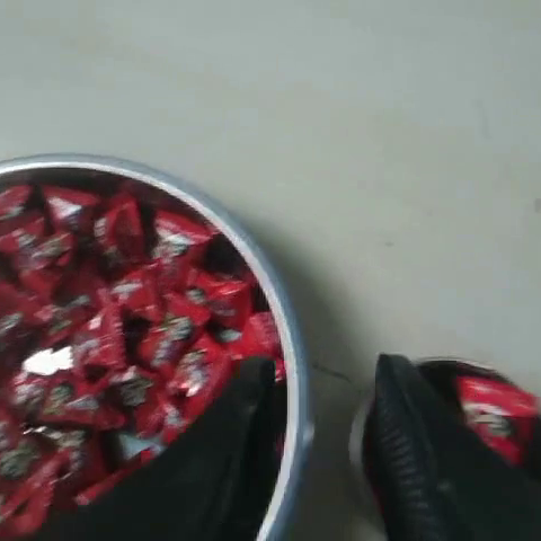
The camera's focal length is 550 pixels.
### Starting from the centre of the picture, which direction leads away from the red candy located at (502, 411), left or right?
left

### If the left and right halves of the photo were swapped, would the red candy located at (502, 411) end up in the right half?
no

